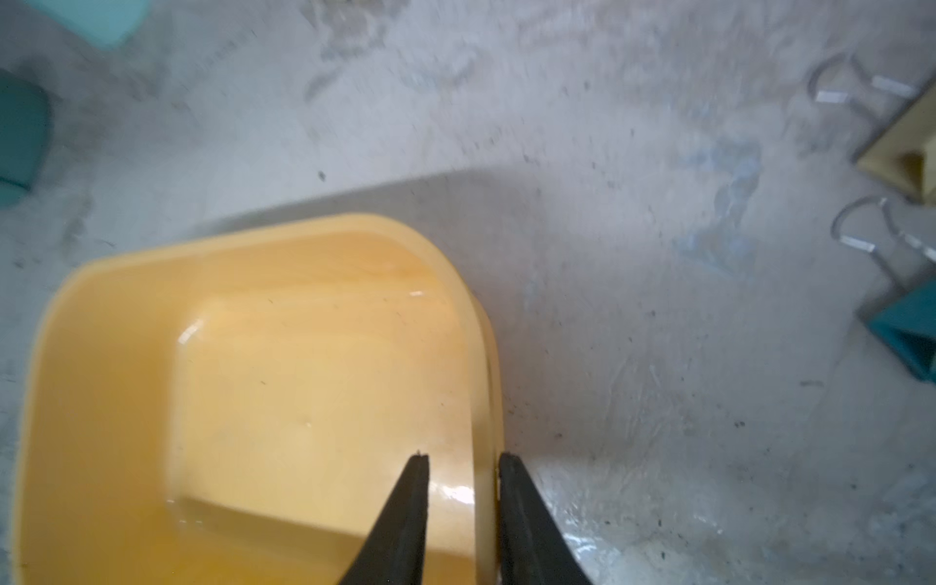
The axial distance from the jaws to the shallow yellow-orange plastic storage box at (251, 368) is 0.10 m.
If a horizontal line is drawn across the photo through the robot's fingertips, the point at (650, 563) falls below it.
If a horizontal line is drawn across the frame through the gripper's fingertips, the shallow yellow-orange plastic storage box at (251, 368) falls above it.
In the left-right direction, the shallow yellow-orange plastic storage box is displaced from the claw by 0.13 m left.
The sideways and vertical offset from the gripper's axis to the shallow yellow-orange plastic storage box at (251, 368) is 0.13 m left and 0.05 m down.
